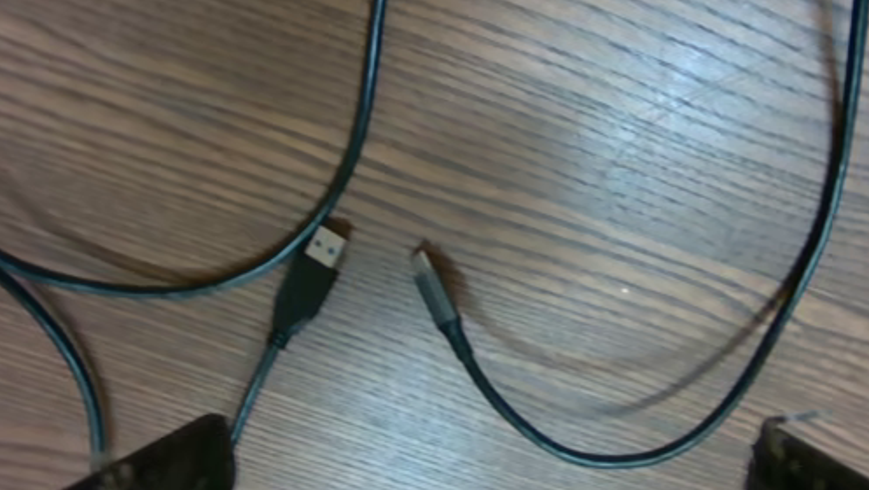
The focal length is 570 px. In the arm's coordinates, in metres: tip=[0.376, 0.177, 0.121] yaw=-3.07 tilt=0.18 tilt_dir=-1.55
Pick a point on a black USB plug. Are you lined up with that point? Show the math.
Black USB plug: pixel (312, 275)
Spot straight below the gripper: (493, 246)
Gap right in the image ≈ -0.068 m
Gap up in the image ≈ -0.009 m
Image right, in the arm's axes = (cos(yaw), sin(yaw)) = (cos(-3.07), sin(-3.07)) = (-0.997, -0.072)
Image up, in the arm's axes = (-sin(yaw), cos(yaw)) = (0.072, -0.997)
Move = gap right × image right + gap up × image up = -0.068 × (-0.997, -0.072) + (-0.009) × (0.072, -0.997) = (0.067, 0.014) m
New position = tip + move = (0.376, 0.177) + (0.067, 0.014) = (0.443, 0.191) m
Length of the move = √(0.067² + 0.014²) = 0.068 m
Lined up (within 0.02 m)? 0.068 ≥ 0.02, so no
